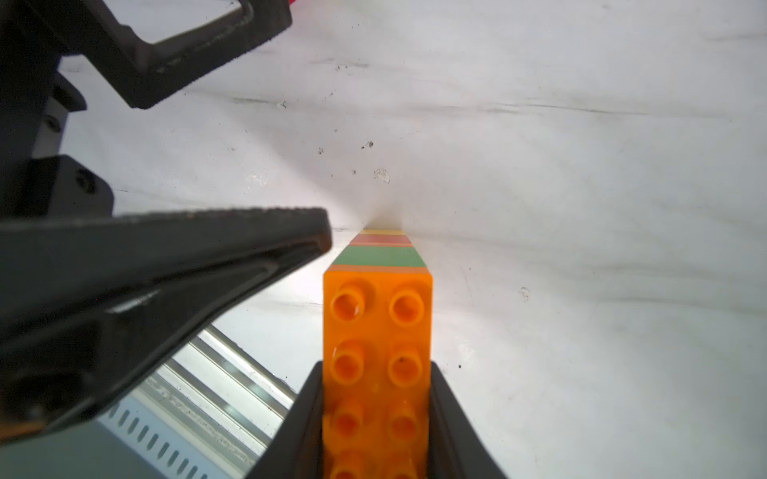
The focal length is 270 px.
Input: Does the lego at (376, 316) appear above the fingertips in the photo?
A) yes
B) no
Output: A) yes
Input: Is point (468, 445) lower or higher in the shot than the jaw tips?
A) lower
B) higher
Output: A) lower
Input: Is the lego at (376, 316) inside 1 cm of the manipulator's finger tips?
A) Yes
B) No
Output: B) No
